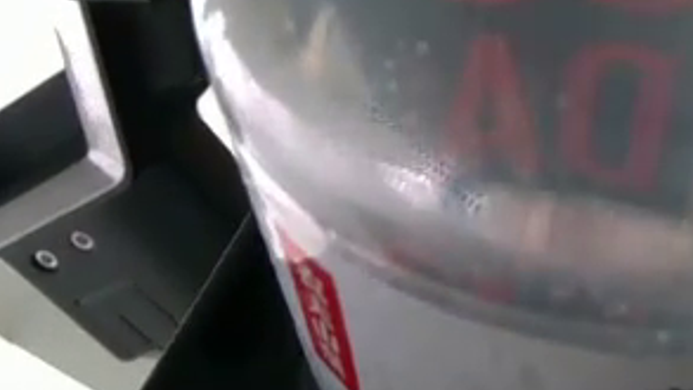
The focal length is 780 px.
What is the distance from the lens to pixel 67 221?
0.806 ft

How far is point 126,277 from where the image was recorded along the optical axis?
0.264m

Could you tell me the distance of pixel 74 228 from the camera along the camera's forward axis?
9.83 inches

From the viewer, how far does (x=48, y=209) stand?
0.801ft

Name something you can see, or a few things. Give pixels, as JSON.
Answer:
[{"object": "clear soda bottle", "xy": [670, 143]}]

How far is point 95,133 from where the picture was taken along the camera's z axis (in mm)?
226

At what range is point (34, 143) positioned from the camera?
253 mm

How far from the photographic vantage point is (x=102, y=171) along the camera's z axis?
9.17 inches
